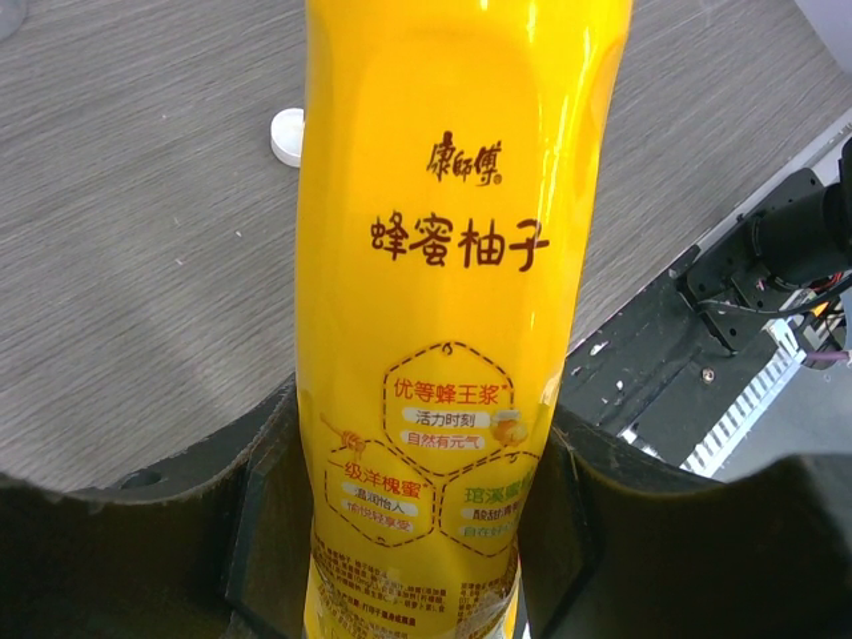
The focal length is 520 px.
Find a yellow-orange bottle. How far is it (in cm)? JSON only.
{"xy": [457, 119], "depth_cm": 6.8}
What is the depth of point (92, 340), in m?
0.253
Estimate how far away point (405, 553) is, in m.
0.093
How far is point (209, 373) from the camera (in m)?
0.267
